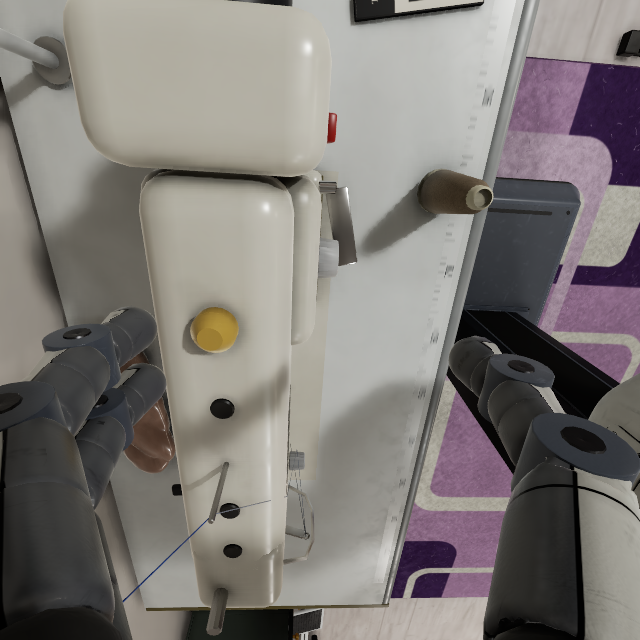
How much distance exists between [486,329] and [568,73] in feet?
2.744

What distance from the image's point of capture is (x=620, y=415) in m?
0.260

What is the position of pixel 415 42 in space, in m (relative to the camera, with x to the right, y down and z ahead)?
(0.100, -0.290, 0.349)

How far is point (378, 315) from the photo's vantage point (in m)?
0.475

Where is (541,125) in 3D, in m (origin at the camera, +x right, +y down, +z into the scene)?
(0.702, -0.616, 1.058)

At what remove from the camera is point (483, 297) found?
101.1 centimetres

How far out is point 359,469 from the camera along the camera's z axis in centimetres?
59.7

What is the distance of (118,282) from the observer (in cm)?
44.1

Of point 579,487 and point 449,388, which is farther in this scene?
point 449,388

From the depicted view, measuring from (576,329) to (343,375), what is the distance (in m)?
1.324

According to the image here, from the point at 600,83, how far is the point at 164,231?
142.9 cm

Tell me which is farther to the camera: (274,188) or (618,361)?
(618,361)

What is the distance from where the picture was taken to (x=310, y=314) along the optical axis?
0.260 m

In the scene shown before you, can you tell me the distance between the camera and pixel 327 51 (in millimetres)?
151

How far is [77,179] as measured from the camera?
389 millimetres

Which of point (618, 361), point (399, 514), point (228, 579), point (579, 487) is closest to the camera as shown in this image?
point (579, 487)

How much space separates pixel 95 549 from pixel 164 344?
177 millimetres

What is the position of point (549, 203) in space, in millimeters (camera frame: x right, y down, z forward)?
(623, -316, 906)

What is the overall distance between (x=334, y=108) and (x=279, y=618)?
1440mm

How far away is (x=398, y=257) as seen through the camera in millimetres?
442

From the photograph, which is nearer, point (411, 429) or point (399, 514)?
point (411, 429)

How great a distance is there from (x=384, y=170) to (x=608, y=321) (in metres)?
1.467

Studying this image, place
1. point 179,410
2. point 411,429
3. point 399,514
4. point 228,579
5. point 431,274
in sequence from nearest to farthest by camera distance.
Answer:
point 179,410 → point 228,579 → point 431,274 → point 411,429 → point 399,514
